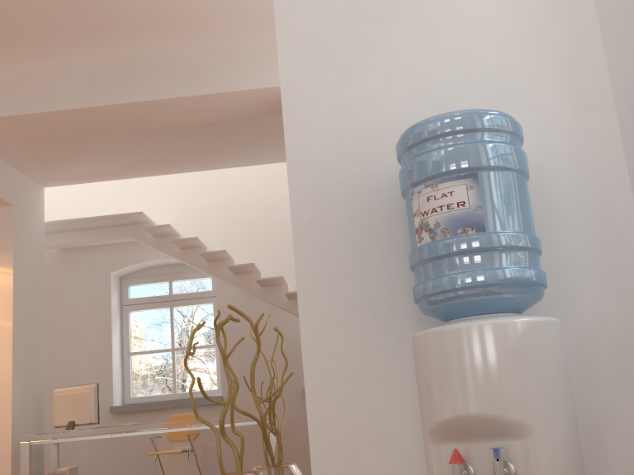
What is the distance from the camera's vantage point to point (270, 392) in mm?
2553

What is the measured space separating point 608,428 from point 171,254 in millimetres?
6705

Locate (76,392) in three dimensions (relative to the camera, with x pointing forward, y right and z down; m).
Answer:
(6.93, -2.27, 1.47)

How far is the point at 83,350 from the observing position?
891 centimetres

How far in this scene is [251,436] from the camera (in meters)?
8.53

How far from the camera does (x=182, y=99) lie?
17.4 ft

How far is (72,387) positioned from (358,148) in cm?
543

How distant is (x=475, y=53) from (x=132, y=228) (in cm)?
658

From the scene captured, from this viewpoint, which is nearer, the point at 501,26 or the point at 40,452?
the point at 501,26

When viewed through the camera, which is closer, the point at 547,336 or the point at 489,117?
the point at 547,336

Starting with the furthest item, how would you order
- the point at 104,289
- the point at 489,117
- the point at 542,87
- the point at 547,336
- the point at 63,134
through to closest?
the point at 104,289, the point at 63,134, the point at 542,87, the point at 489,117, the point at 547,336

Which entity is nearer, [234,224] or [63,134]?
[63,134]

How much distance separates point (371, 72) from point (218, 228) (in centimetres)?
676

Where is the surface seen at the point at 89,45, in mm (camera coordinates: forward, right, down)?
(5235, -1620, -1367)

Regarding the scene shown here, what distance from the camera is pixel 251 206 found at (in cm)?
917

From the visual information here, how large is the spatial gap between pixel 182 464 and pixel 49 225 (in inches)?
123

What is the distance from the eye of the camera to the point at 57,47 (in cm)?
522

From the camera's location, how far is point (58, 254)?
9210 millimetres

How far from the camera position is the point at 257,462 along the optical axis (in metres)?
8.46

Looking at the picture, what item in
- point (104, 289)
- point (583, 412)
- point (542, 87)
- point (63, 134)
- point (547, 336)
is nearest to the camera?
point (547, 336)

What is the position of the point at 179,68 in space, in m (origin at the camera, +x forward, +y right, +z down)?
(5.31, -0.99, -1.23)

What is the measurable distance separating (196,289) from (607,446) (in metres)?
9.33

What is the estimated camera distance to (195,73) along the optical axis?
17.4 ft
